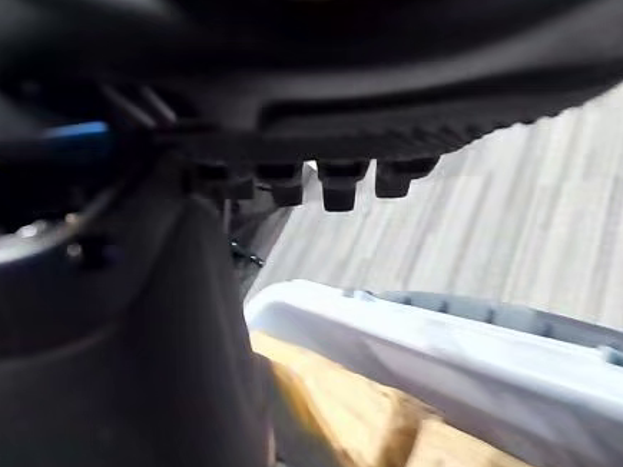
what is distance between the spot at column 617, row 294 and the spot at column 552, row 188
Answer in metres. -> 0.212
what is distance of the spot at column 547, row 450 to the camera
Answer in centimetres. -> 15.1
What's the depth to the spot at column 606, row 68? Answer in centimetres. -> 5.4
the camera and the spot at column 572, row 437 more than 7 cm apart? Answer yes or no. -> Yes
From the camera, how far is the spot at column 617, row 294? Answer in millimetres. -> 625
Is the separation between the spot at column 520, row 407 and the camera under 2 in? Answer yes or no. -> No
